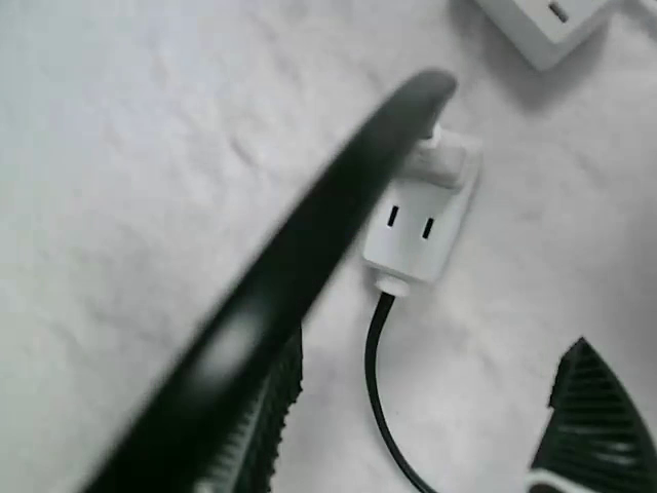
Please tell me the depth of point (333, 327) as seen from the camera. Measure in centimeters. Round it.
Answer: About 17 cm.
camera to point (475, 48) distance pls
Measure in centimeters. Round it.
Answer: About 15 cm.
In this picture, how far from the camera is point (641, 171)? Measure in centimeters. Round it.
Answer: About 14 cm.
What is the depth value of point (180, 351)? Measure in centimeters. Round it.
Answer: About 18 cm.
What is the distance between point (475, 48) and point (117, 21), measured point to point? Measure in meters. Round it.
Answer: About 0.13 m.
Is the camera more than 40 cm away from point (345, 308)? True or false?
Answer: False.
